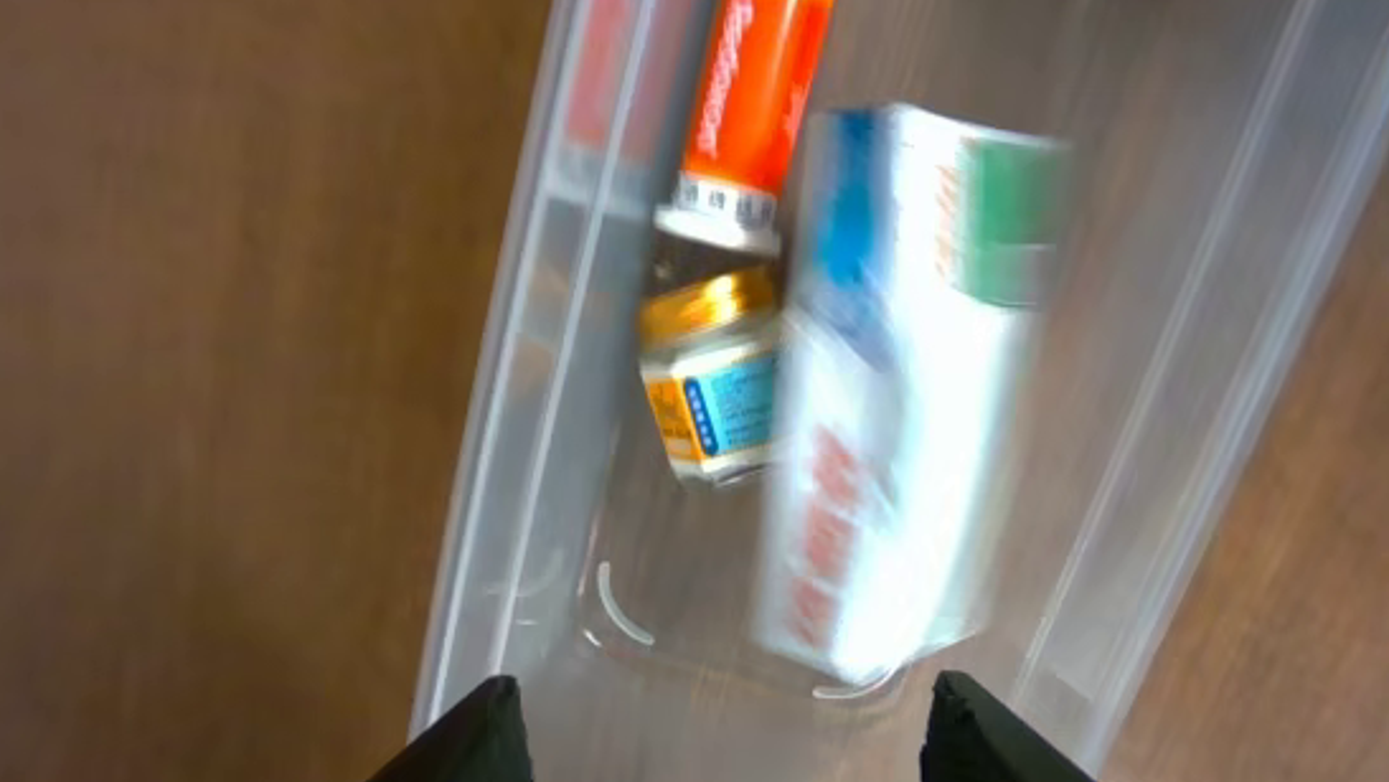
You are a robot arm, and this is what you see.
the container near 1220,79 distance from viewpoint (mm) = 219
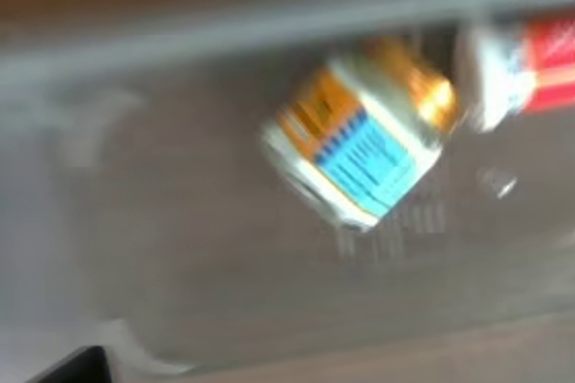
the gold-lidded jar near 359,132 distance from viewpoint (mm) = 213
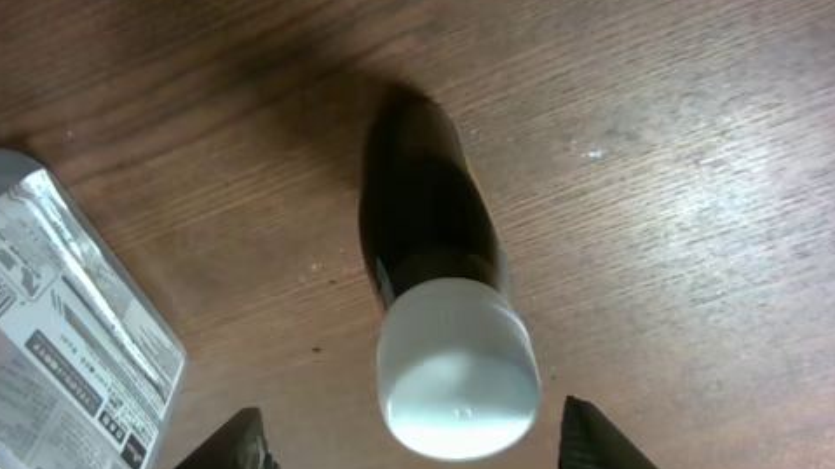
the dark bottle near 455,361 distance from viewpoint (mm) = 95
